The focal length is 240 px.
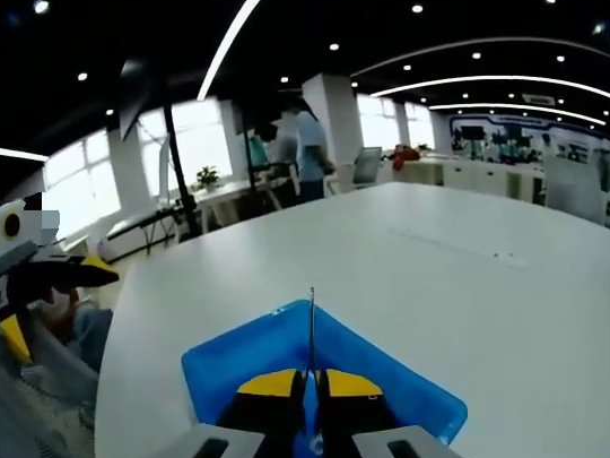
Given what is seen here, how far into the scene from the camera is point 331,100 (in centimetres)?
354.7

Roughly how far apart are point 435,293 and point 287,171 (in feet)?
7.388

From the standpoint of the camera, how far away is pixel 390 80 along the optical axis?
425.1 centimetres

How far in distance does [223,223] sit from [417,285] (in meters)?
2.950

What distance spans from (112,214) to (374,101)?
594.2cm

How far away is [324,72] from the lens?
11.126 ft

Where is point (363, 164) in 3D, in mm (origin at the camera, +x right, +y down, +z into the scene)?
(563, -638, 2231)

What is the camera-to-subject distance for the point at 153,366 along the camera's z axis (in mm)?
198

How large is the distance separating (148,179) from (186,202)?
358.7 centimetres

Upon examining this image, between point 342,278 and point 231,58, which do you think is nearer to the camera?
point 342,278

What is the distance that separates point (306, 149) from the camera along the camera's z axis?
72.38 inches

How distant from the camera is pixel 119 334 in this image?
0.257 metres

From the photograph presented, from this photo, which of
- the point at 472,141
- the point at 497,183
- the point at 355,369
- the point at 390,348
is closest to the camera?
the point at 355,369

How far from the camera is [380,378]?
0.130 meters

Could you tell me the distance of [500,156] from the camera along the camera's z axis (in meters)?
3.620

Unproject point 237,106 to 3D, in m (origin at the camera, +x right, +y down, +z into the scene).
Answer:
(-0.537, -0.996, 1.696)

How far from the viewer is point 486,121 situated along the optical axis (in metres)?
3.941

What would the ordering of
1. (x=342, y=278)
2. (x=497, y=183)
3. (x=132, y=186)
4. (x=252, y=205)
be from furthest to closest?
(x=132, y=186) > (x=252, y=205) > (x=497, y=183) > (x=342, y=278)

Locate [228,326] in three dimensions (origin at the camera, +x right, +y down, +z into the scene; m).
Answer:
(-0.094, 0.117, 0.264)

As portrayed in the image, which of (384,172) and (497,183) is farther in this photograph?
(384,172)

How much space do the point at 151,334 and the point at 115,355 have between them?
6.8cm

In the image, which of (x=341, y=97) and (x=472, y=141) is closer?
(x=341, y=97)

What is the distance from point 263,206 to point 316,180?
2.675 feet
